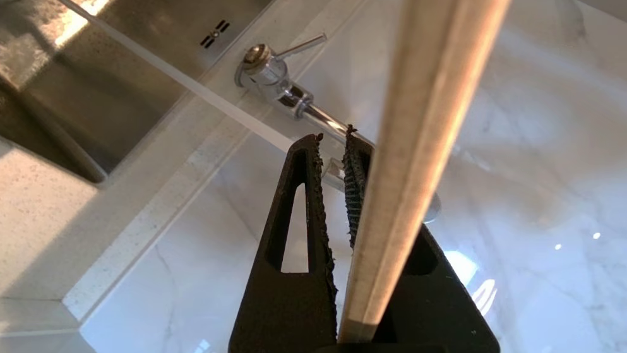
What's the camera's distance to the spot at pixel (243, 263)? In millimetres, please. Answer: 562mm from the camera.
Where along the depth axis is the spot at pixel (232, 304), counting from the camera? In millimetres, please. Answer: I'd estimate 546mm.
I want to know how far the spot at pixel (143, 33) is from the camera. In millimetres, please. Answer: Around 562mm.
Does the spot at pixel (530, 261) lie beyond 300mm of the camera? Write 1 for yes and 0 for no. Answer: 1
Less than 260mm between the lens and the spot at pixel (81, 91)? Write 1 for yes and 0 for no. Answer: 0
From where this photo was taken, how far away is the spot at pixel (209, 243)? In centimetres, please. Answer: That's 57.2cm.
